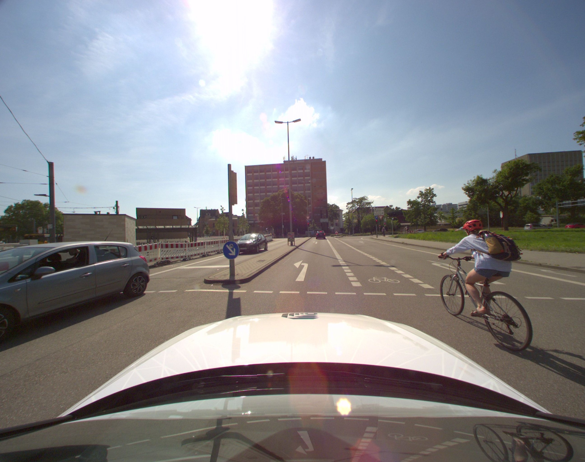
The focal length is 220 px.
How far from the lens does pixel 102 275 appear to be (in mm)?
4637

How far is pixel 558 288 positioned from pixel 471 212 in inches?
3399

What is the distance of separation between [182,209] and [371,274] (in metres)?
50.1

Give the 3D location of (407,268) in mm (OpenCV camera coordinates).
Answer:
(4365, 1499, 8619)

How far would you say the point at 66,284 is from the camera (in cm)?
403

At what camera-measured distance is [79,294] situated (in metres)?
4.21

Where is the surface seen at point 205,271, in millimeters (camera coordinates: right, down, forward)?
(-3713, 1688, 8895)

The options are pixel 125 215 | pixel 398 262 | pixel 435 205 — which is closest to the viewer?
pixel 398 262

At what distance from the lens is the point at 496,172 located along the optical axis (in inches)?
1377

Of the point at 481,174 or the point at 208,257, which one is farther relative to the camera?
the point at 481,174

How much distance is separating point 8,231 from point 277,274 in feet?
134

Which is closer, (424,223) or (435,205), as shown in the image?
(424,223)

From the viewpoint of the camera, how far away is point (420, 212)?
72754 mm

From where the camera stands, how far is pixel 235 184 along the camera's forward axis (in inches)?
291

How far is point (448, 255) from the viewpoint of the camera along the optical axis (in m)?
3.44

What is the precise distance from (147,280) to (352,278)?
19.2ft

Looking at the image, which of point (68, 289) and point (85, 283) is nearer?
point (68, 289)

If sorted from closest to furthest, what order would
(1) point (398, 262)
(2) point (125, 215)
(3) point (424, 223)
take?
(1) point (398, 262), (2) point (125, 215), (3) point (424, 223)

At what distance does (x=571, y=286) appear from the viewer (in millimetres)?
5587

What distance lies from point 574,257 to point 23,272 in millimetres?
17547

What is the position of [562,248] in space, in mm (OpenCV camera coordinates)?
(13717, 932, 11295)

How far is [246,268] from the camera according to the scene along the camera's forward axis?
27.3 feet

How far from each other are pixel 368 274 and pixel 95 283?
7217mm
